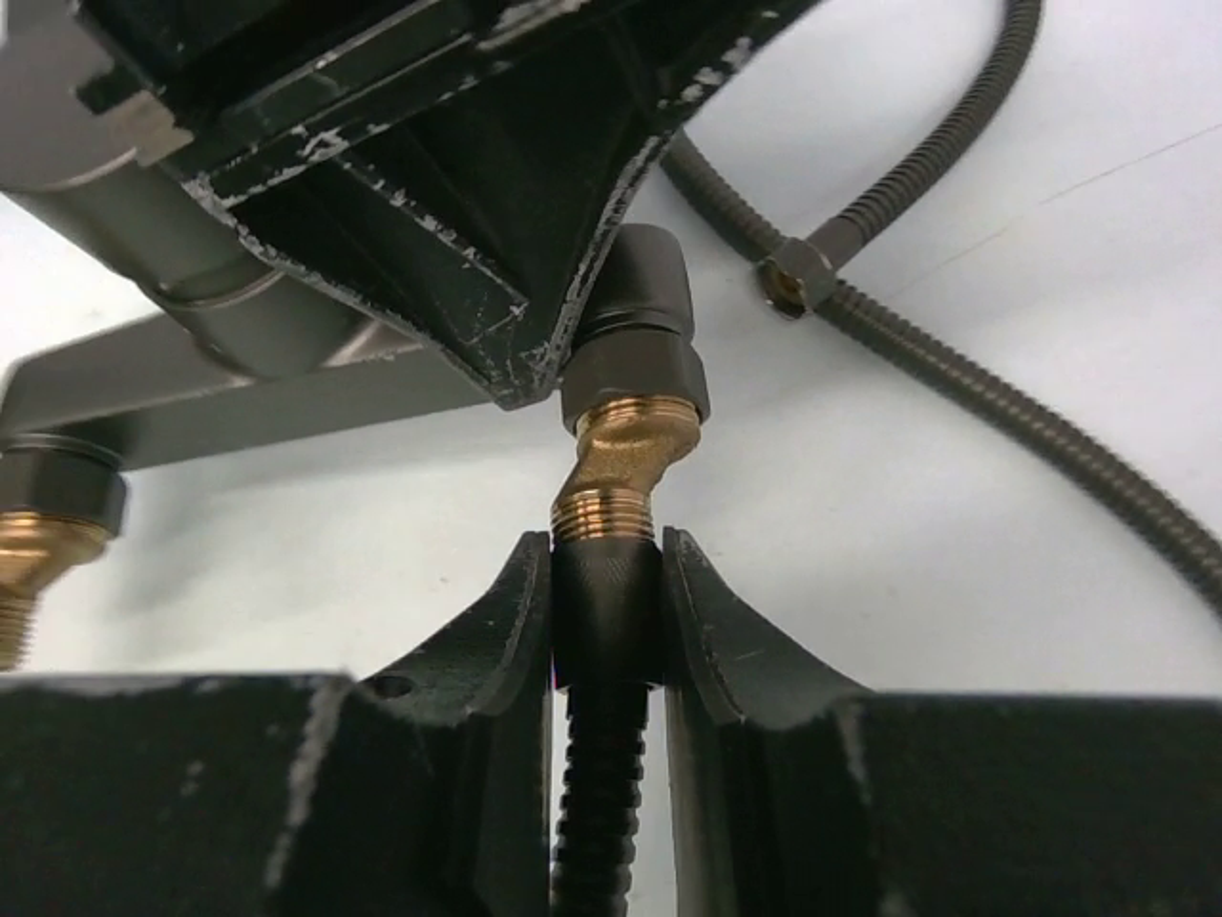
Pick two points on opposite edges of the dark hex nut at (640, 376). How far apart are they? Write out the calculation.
Physical size ≈ 2.9 cm
Endpoints: (561, 384), (704, 371)
Size in pixels = √((704 - 561)² + (384 - 371)²) = 144 px
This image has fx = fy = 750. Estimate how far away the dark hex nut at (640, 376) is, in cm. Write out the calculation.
Distance from the camera = focal length · physical size / size in pixels = 750 · 2.9 / 144 = 15.1 cm
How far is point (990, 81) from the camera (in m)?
0.27
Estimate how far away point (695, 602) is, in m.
0.10
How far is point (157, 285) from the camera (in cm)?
13.8
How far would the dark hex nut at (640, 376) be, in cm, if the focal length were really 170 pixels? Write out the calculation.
Distance from the camera = focal length · physical size / size in pixels = 170 · 2.9 / 144 = 3.4 cm
